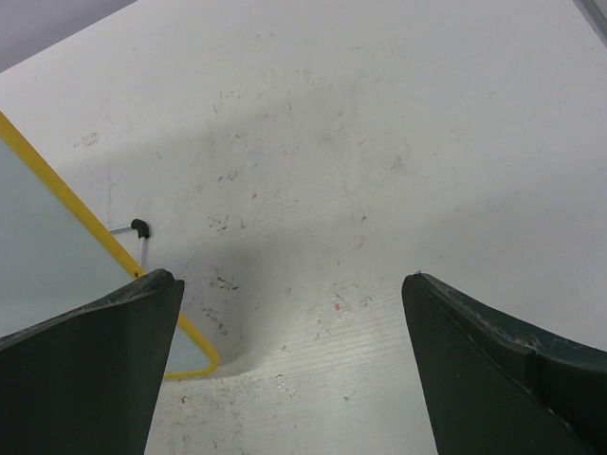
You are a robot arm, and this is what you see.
Find: distance between gripper tips and the whiteboard at (x=11, y=256). (in cm) A rough figure will do. Leave out the unit. 18
